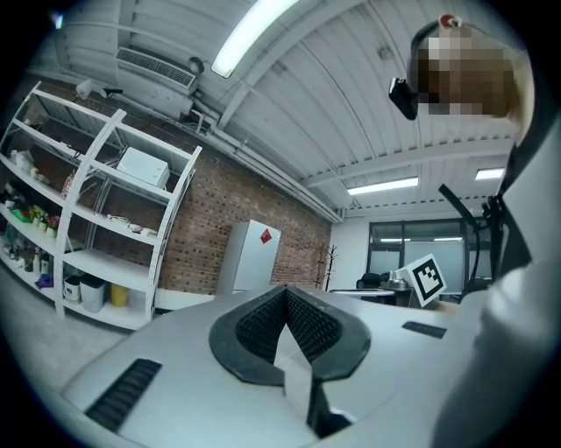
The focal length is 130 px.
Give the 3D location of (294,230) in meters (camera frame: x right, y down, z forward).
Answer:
(0.247, 0.176, 3.050)

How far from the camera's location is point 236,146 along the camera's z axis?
1.80 m

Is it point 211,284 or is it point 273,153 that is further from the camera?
point 273,153

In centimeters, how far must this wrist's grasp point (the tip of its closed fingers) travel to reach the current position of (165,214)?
132.4

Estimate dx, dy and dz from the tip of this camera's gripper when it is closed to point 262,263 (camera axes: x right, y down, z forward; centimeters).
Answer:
(-29.2, 48.1, 156.0)

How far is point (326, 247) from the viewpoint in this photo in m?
3.96

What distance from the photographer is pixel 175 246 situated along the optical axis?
4.795 feet

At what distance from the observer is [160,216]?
134.9 cm

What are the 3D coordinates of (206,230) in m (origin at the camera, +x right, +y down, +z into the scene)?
(-1.134, 0.111, 1.763)

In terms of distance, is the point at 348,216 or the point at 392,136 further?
the point at 348,216

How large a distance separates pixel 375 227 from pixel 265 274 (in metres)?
3.58

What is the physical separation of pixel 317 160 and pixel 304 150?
1.069 ft

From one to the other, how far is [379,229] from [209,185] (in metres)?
4.37

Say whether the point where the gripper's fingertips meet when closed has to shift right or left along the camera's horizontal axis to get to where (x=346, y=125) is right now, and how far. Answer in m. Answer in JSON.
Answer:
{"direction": "right", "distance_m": 0.836}

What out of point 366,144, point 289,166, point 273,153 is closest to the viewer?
point 366,144

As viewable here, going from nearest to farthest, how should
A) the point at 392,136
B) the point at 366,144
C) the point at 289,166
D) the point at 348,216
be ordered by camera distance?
the point at 392,136 < the point at 366,144 < the point at 289,166 < the point at 348,216

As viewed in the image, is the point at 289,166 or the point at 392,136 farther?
the point at 289,166

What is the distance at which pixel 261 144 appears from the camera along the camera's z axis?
2.16m

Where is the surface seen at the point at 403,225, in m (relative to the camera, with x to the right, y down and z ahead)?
(3.394, 0.066, 3.017)

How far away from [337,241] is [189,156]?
13.469 feet

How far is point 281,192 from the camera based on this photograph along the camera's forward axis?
2815 millimetres

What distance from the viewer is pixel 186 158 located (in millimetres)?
1052

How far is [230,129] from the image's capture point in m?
1.86

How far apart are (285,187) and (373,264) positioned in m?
3.22

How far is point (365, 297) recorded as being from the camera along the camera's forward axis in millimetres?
163

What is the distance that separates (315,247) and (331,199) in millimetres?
1430

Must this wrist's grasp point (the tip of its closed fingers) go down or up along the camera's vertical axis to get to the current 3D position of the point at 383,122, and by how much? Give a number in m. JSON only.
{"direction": "up", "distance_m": 1.338}
